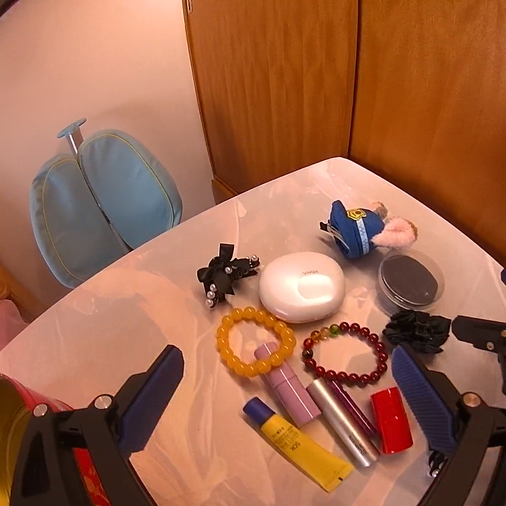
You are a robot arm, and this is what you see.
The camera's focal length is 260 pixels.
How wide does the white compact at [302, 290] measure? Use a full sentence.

The width across the white compact at [302, 290] works out to 0.083 metres.

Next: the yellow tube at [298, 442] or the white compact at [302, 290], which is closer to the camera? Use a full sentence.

In the depth comparison of the yellow tube at [298, 442] and the white compact at [302, 290], the closer one is the yellow tube.

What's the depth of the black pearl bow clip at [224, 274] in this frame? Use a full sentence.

Seen from the camera, the black pearl bow clip at [224, 274] lies at a depth of 0.250 metres.

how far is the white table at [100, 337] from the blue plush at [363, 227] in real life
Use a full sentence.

The estimated distance from the white table at [100, 337] to the blue plush at [363, 227] is 0.315 metres.

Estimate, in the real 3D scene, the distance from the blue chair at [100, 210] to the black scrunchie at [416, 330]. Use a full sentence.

A string stretched from the blue chair at [100, 210] to the black scrunchie at [416, 330] would measure 0.748 metres.

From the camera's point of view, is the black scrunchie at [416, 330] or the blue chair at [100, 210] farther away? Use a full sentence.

In terms of distance to the camera, between the blue chair at [100, 210] and the black scrunchie at [416, 330] the larger belongs to the blue chair.

